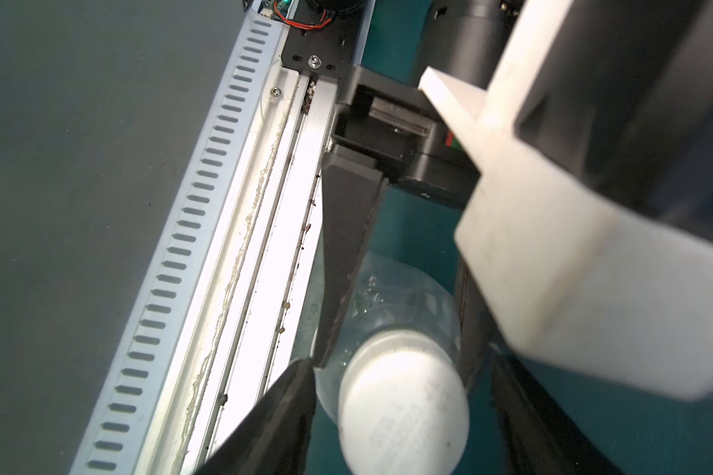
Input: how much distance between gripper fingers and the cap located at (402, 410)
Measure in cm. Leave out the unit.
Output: 1.0
